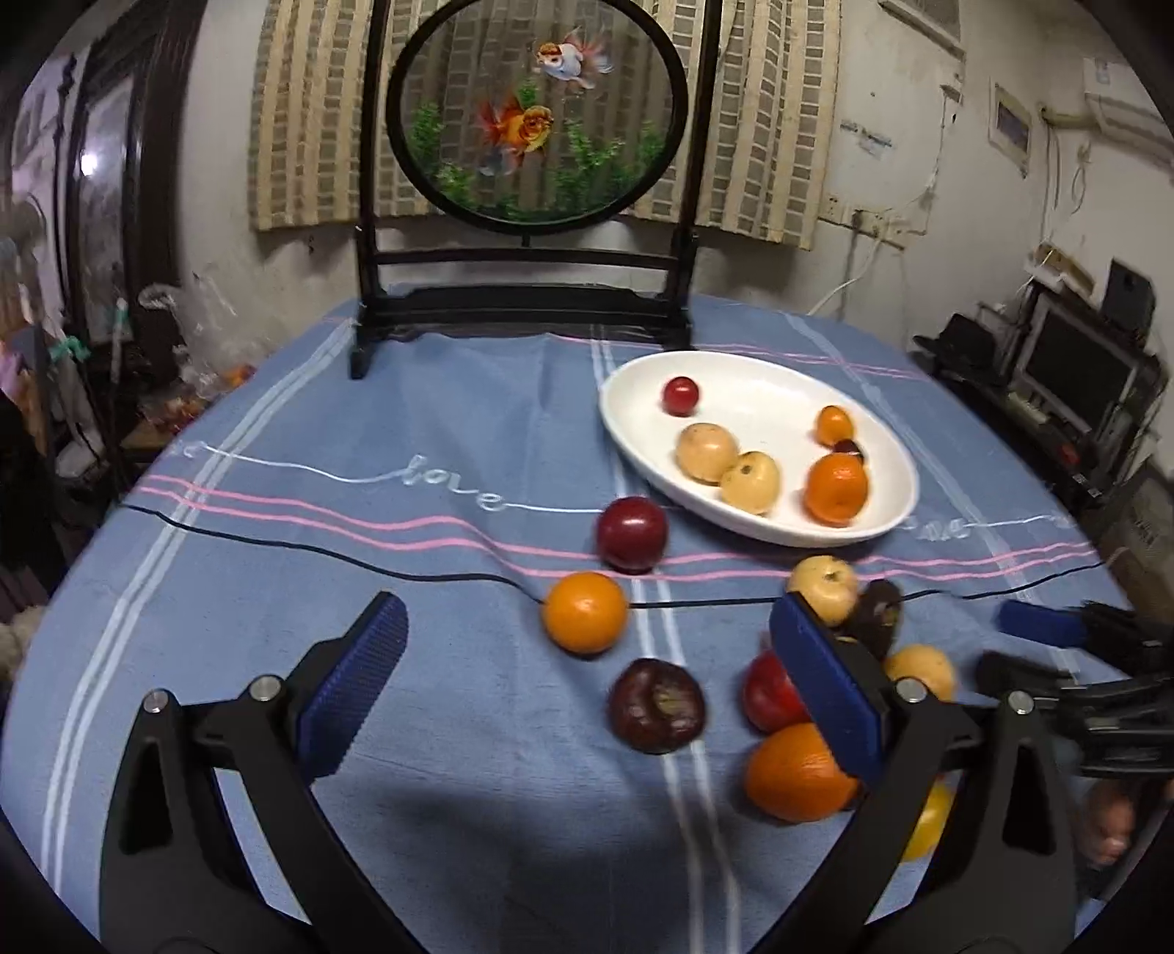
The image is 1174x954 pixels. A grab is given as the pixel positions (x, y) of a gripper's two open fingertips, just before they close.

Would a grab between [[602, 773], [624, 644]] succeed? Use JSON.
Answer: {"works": false, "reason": "slips"}

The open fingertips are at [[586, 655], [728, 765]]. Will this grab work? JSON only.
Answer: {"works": false, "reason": "blocked"}

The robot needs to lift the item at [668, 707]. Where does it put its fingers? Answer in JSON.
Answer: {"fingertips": [[589, 706], [716, 704]]}

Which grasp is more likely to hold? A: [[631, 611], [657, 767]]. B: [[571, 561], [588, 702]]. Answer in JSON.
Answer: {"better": "B", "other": "finger_hits_object"}

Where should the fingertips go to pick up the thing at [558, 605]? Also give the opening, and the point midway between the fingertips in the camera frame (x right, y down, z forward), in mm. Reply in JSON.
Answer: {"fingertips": [[583, 698], [591, 564]], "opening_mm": 74, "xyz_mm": [0, 73, 197]}

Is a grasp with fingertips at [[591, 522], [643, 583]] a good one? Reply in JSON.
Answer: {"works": true}

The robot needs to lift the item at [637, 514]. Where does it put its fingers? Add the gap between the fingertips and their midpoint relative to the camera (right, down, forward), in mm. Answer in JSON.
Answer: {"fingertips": [[606, 500], [655, 600]], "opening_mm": 74, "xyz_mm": [23, 43, 240]}

